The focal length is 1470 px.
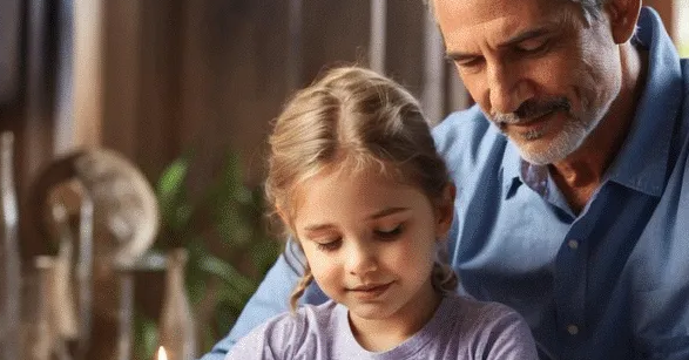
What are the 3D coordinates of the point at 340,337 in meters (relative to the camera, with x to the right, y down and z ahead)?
(0.00, 0.19, 1.81)

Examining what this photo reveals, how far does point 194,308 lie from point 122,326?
29cm

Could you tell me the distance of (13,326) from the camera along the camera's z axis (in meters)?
3.48

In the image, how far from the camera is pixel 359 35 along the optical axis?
13.7ft

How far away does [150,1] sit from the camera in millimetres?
4289

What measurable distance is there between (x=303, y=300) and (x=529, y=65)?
1.48 ft

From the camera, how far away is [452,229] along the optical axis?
85.7 inches

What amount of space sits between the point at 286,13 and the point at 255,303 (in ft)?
7.29

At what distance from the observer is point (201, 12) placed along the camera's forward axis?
14.0ft

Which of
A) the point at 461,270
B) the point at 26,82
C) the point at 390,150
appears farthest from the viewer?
the point at 26,82

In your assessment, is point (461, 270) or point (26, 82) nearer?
point (461, 270)

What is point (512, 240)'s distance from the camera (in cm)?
212

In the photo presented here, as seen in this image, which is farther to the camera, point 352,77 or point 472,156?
point 472,156

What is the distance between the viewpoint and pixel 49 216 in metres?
3.67

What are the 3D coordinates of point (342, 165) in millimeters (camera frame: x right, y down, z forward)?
(-3, -17, 1739)

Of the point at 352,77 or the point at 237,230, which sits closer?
the point at 352,77

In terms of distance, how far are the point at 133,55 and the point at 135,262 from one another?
27.6 inches

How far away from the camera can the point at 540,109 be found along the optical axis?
1992 mm

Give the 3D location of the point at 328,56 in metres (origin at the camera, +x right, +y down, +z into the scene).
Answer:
(-0.05, -0.35, 4.21)

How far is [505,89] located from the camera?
6.44ft

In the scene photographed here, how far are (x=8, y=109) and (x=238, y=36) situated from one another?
0.79 metres

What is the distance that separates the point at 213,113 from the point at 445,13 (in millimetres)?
2325

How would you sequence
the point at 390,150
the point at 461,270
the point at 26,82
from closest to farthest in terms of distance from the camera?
the point at 390,150, the point at 461,270, the point at 26,82
